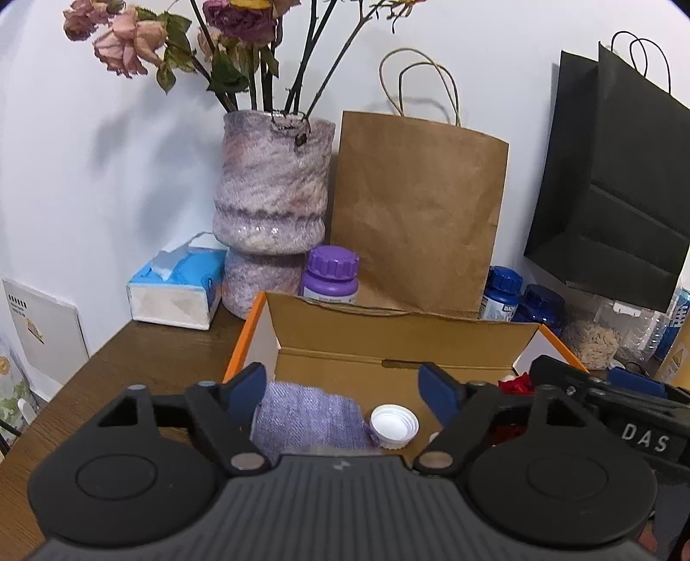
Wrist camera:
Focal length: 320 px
the point at <583, 241> depth from viewpoint	29.7 cm
the point at <406, 342> distance from the point at <583, 241>	24.4 cm
the point at <173, 241> depth estimate	46.3 cm
distance camera to the point at <192, 123>	38.7 cm
estimated depth of the point at <148, 466>	4.9 cm
depth at the point at <217, 289>	37.3 cm
spatial distance the point at <387, 482> to the point at <148, 466>	4.9 cm
estimated 3D distance, the point at <217, 289> to the point at <173, 241>	16.8 cm
